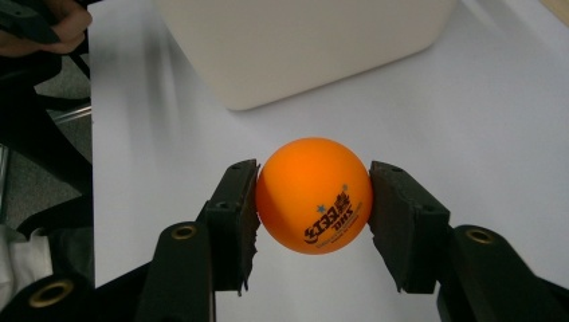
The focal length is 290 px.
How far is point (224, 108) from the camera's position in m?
0.311

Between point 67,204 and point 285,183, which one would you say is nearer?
point 285,183

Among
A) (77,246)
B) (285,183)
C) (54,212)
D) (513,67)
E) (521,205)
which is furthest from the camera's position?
(54,212)

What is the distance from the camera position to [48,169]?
0.495 m

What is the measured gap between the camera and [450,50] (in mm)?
306

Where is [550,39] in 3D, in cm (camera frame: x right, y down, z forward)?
(27.1, -12.3, 29.5)

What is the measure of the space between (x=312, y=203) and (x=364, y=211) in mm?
19

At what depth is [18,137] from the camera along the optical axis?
1.372ft

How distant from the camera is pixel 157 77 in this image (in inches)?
13.58

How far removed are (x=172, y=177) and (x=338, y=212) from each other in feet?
0.778

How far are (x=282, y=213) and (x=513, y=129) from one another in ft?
0.900

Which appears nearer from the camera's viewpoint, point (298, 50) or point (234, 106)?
point (298, 50)

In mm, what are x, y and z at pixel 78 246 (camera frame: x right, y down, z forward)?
(-304, 127, 429)

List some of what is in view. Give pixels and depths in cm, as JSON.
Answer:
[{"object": "orange ball", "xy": [313, 196], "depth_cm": 8.0}]

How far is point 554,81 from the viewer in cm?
27.4

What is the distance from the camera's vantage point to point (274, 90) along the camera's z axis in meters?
0.276

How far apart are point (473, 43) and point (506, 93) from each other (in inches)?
2.65

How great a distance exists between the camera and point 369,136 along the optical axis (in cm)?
27.6
